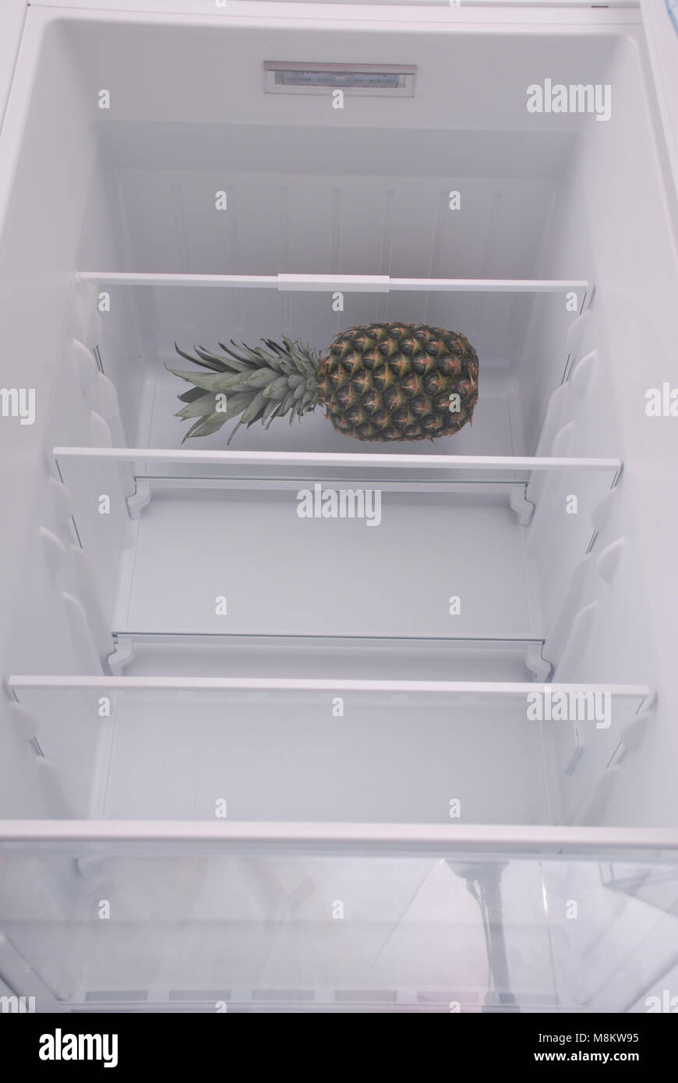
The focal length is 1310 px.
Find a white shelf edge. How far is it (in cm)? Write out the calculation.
Pixel: (314, 686)
Opposite edges: (7, 682), (647, 691)
Apparent size = √((647 − 7)² + (691 − 682)²) = 640 px
True size ≈ 45.4 cm
Distance = focal length × true size ÷ apparent size = 1310 × 45.4 ÷ 640 = 92.9 cm
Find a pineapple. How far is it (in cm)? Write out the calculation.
Pixel: (340, 383)
Opposite edges: (169, 371), (477, 379)
Apparent size = √((477 − 169)² + (379 − 371)²) = 308 px
True size ≈ 27.3 cm
Distance = focal length × true size ÷ apparent size = 1310 × 27.3 ÷ 308 = 116.1 cm
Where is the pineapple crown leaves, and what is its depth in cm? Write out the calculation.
Pixel: (248, 385)
Opposite edges: (179, 397), (317, 372)
Apparent size = √((317 − 179)² + (397 − 372)²) = 140 px
True size ≈ 12.7 cm
Distance = focal length × true size ÷ apparent size = 1310 × 12.7 ÷ 140 = 118.8 cm
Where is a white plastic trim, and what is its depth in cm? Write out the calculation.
Pixel: (333, 460)
Opposite edges: (52, 452), (619, 465)
Apparent size = √((619 − 52)² + (465 − 452)²) = 567 px
True size ≈ 43.6 cm
Distance = focal length × true size ÷ apparent size = 1310 × 43.6 ÷ 567 = 100.7 cm
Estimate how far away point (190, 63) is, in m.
1.060
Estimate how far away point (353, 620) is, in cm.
119.4
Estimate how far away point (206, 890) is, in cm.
84.7
